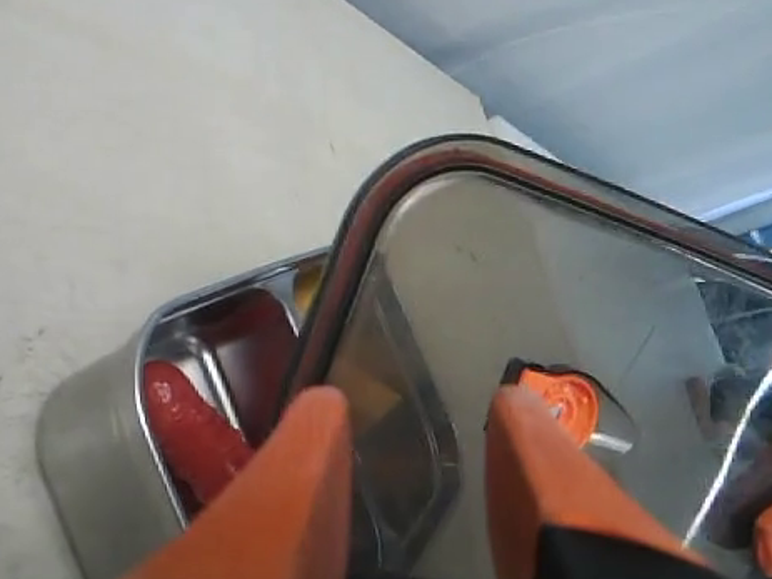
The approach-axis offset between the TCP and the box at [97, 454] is 130 mm.
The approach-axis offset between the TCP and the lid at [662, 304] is 108 mm.
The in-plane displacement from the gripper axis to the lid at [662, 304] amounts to 69 mm right and 28 mm down.
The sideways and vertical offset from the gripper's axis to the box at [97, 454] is 105 mm left and 93 mm down.
